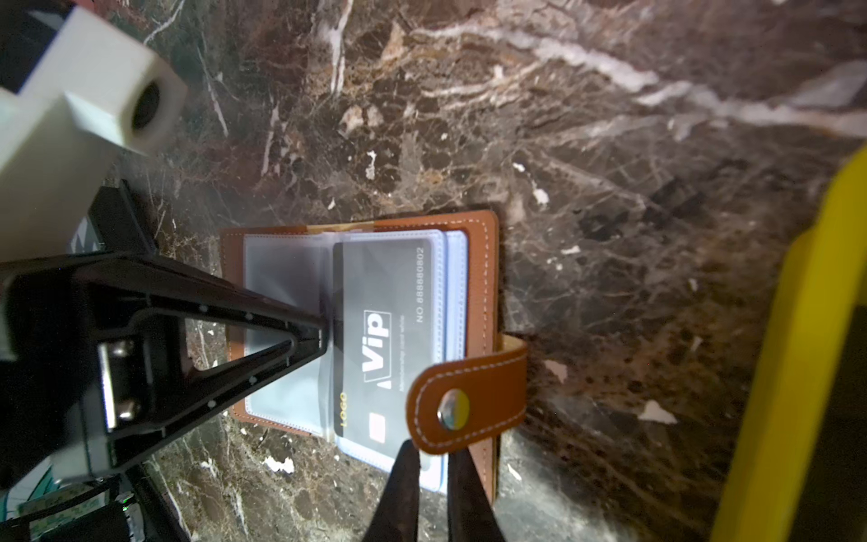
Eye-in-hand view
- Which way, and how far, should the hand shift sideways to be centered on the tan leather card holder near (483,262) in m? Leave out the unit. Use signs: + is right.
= 0.020
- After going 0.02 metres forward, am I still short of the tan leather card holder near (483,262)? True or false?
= True
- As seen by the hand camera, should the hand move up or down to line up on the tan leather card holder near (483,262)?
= up
